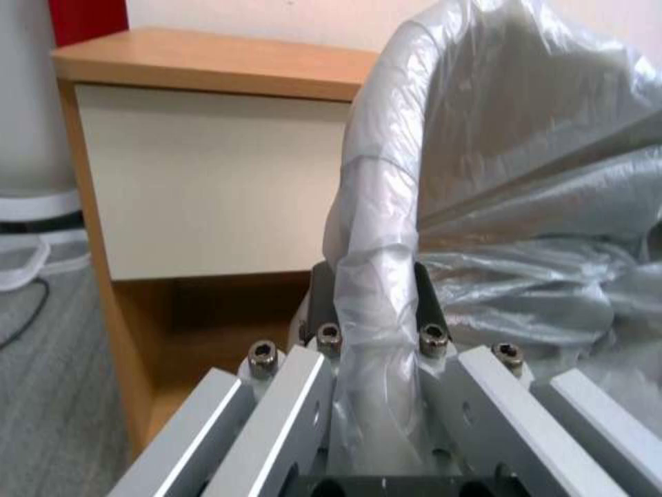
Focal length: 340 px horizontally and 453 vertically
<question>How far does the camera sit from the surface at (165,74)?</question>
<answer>Estimated at 26.8 centimeters.</answer>
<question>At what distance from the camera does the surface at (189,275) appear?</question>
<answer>That's 35.3 centimeters.</answer>
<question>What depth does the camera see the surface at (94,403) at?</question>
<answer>Somewhere near 56.2 centimeters.</answer>
